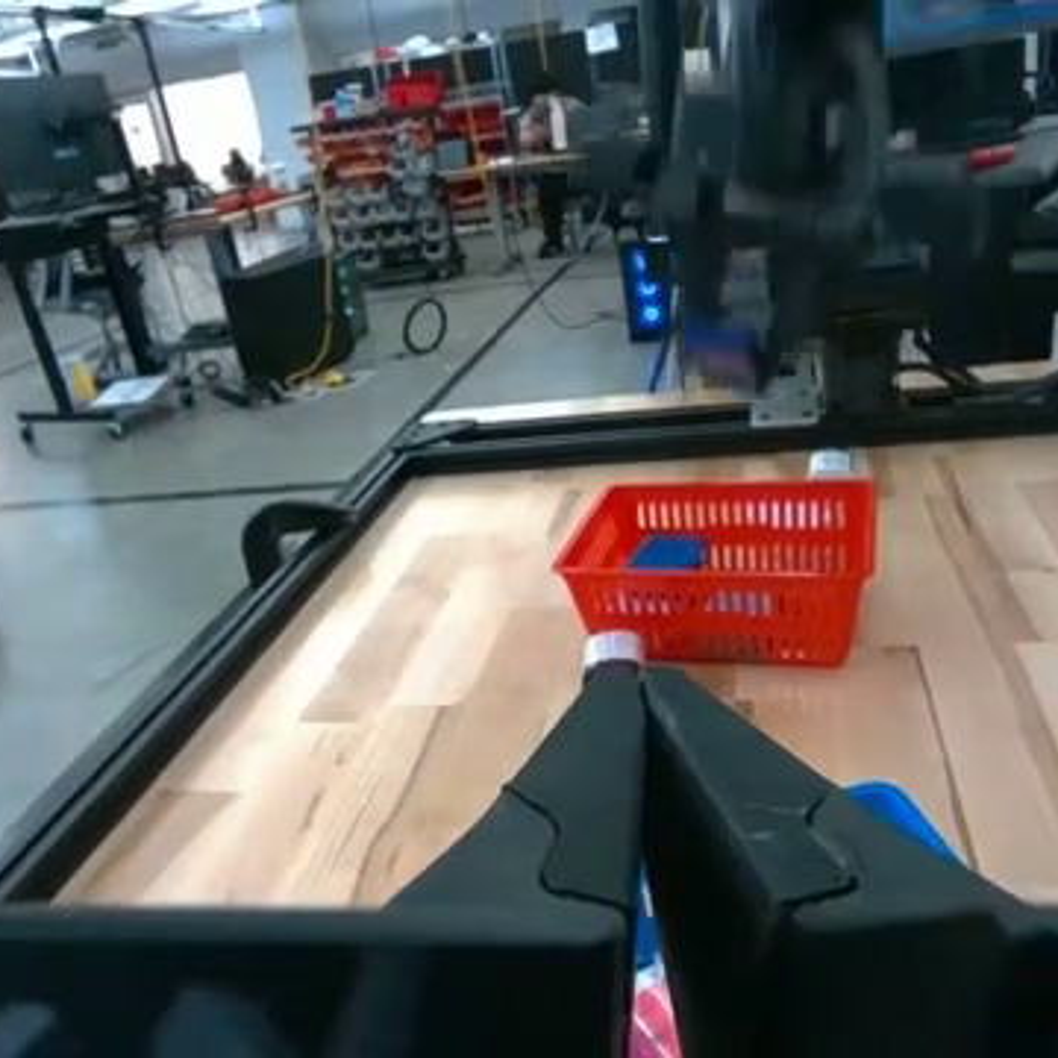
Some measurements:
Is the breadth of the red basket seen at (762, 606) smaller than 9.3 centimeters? no
